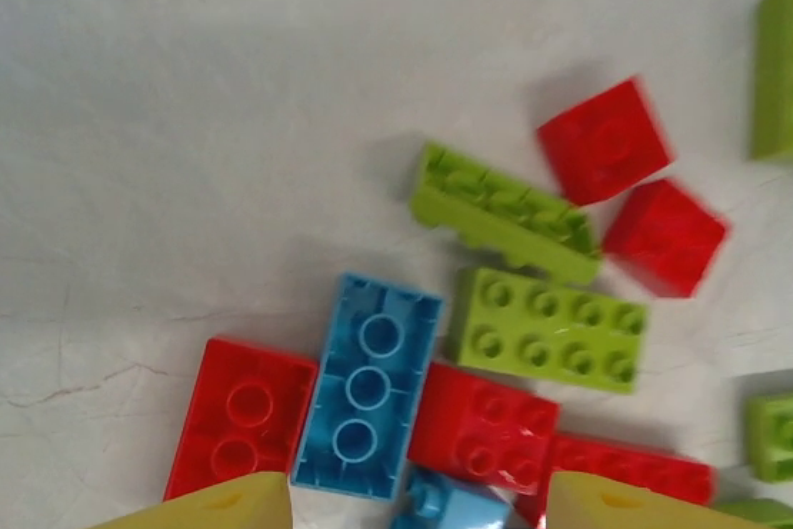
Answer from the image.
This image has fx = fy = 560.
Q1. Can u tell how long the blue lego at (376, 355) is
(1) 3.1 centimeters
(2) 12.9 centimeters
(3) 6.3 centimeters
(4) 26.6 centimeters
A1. (3)

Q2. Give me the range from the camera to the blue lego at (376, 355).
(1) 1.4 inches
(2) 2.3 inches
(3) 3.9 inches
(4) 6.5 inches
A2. (4)

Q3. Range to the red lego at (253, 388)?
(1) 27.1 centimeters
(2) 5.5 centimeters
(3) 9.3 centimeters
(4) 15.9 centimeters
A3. (4)

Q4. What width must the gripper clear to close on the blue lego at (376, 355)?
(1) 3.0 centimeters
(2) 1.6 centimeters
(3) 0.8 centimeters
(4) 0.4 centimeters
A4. (1)

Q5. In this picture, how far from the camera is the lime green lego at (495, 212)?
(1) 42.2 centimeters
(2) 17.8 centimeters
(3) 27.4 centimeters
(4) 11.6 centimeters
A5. (2)

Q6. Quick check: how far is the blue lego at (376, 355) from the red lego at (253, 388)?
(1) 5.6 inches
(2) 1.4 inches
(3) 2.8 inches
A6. (2)

